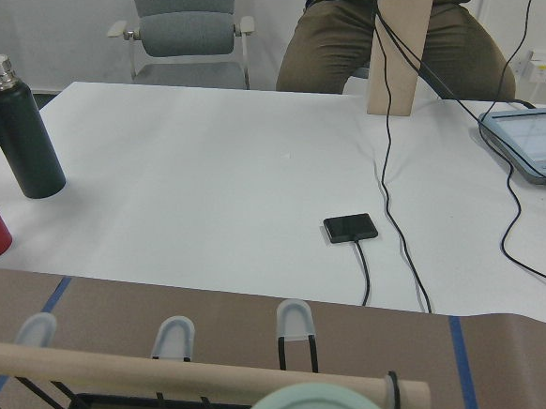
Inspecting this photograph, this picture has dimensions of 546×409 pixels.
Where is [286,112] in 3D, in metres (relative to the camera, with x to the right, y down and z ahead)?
(0.030, -0.204, 0.961)

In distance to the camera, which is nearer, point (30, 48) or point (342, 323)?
point (342, 323)

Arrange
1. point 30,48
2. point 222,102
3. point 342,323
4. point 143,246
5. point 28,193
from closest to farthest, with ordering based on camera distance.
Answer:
point 342,323, point 143,246, point 28,193, point 222,102, point 30,48

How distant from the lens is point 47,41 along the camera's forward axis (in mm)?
2304

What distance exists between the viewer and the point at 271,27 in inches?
83.28

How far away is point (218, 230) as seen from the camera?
673mm

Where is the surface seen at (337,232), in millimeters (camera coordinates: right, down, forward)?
(97, 42, 652)

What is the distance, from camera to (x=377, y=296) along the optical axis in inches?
22.52

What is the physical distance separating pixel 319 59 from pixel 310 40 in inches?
2.36

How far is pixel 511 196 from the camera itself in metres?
0.730

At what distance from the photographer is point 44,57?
7.767 feet

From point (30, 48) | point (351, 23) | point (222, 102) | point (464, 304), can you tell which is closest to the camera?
point (464, 304)

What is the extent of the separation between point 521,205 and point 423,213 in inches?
6.55

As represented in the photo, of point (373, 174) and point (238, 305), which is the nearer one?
point (238, 305)

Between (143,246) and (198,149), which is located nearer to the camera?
(143,246)

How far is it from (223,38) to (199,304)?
1.697 meters

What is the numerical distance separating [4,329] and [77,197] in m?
0.351

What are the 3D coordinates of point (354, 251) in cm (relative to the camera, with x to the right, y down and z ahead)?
(11.9, 6.9, 63.5)

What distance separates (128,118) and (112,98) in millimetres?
120

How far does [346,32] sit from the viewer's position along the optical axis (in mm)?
1139

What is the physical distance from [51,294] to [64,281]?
0.058 ft

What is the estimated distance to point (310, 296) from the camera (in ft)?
1.882

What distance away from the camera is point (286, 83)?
3.608ft
